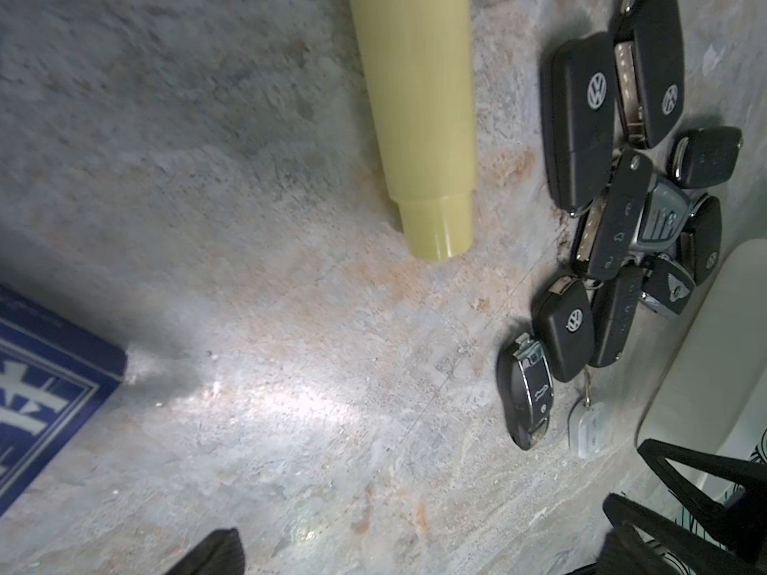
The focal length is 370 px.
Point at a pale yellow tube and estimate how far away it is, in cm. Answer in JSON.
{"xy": [414, 35], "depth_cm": 9.3}
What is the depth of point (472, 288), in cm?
17.5
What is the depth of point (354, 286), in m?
0.140
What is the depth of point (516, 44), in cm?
14.3
